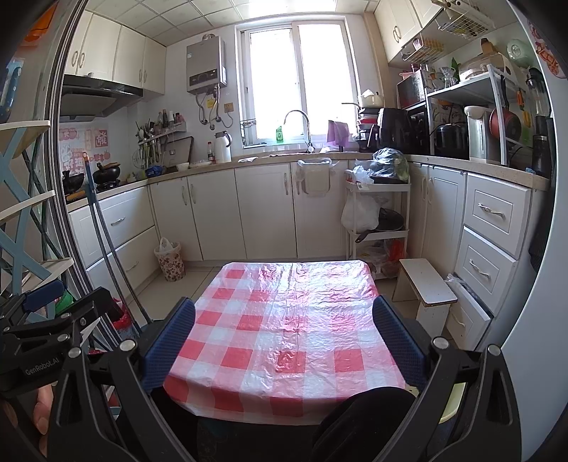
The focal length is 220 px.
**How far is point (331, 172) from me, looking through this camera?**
About 4.1 ft

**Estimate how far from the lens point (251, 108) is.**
About 5.7 ft

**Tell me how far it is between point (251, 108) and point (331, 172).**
About 3.6 ft

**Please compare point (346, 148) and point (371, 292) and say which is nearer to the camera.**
Point (371, 292)

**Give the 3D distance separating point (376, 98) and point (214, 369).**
About 6.0 ft

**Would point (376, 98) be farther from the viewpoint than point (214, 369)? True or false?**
True

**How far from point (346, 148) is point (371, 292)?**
About 4.7 ft

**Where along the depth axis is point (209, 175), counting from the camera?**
About 4.5 ft

